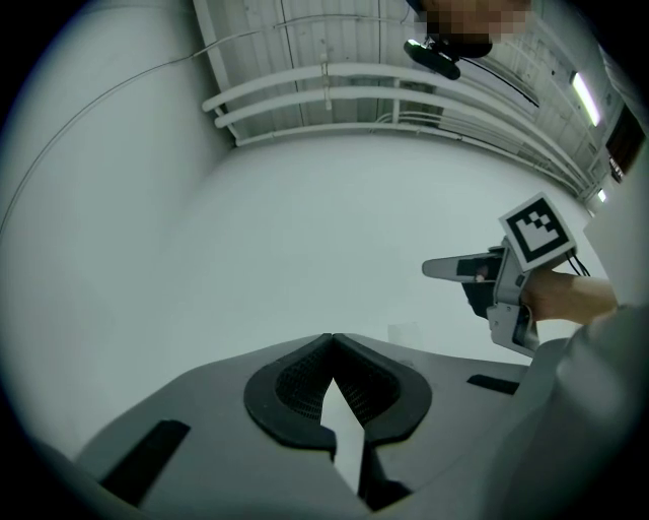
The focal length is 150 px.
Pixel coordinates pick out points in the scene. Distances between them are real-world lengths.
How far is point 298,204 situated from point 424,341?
66.3cm

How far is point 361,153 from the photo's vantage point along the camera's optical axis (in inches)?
32.79

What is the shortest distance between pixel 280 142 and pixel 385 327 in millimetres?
1423

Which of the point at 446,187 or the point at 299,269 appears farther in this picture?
the point at 446,187

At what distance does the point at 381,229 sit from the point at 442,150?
3.479ft

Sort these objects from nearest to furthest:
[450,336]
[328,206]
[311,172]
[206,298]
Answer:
[450,336]
[206,298]
[328,206]
[311,172]

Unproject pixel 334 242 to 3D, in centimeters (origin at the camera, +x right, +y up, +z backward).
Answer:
(2.2, 5.9, -52.2)

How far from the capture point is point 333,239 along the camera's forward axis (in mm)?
529

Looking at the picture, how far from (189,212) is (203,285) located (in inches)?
22.70

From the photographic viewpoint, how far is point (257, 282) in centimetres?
46.8

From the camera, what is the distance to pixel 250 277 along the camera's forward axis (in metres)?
0.48

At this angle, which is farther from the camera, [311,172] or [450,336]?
[311,172]

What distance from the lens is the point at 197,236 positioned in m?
0.60

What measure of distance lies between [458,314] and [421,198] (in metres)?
0.51

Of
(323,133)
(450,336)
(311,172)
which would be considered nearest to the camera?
(450,336)

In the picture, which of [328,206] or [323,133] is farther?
[323,133]

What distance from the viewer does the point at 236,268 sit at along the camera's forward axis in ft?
1.64

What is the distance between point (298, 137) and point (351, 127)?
438 millimetres

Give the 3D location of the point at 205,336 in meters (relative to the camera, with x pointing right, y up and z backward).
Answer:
(-0.396, -0.251, -0.387)

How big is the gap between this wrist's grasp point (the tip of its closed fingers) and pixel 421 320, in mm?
382

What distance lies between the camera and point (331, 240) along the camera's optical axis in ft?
1.73

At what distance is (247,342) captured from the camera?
0.38 meters

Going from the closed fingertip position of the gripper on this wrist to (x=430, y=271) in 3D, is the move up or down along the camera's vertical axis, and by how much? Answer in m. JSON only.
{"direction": "up", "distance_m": 0.036}

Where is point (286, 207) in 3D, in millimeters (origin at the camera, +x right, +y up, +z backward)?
(-177, 223, -629)

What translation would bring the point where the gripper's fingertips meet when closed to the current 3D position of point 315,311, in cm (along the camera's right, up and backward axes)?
(-4.1, -9.2, -30.4)

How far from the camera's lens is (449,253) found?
46.2 centimetres

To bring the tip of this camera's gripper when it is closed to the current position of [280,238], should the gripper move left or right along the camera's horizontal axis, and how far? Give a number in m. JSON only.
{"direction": "left", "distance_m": 0.183}
